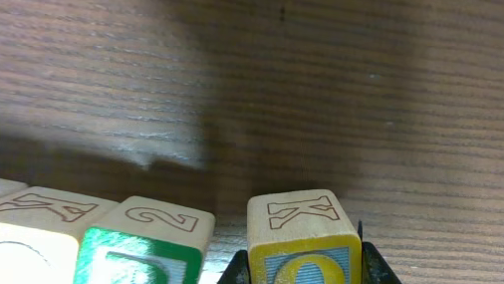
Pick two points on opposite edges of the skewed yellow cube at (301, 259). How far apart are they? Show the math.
True span: about 2.9 cm
Edges: (250, 266), (359, 253)
Apparent span = sqrt((359 - 250)^2 + (266 - 253)^2) = 110 px
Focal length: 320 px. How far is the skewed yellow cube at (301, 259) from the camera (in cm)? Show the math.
Distance = focal length * true span / apparent span = 320 * 2.9 / 110 = 8.4 cm
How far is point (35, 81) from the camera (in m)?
0.101
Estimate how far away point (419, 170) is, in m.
0.122
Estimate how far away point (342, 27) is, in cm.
11.0
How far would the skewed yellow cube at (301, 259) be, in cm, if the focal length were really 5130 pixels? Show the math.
Distance = focal length * true span / apparent span = 5130 * 2.9 / 110 = 135.2 cm
